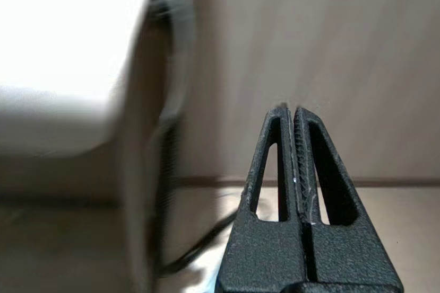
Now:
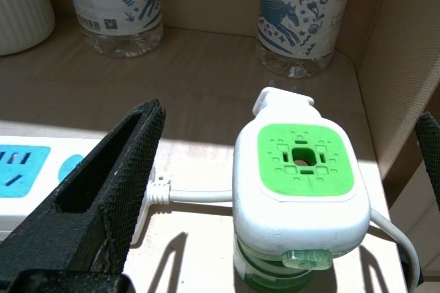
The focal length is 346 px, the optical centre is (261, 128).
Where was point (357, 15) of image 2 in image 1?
out of view
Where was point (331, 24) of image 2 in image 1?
out of view
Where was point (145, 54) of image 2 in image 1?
out of view
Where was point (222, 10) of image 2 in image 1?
out of view
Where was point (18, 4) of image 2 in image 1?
out of view
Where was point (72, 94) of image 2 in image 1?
out of view
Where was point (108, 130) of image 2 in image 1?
out of view
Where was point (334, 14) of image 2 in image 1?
out of view
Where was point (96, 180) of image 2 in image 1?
on the gripper
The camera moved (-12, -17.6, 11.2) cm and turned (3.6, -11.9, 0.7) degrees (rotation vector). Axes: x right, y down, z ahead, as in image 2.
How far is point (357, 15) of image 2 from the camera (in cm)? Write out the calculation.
In image 1: out of view, so can't triangulate
Estimated depth ≈ 29.7 cm
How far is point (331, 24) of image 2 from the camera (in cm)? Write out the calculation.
In image 1: out of view, so can't triangulate
Estimated depth ≈ 26.5 cm
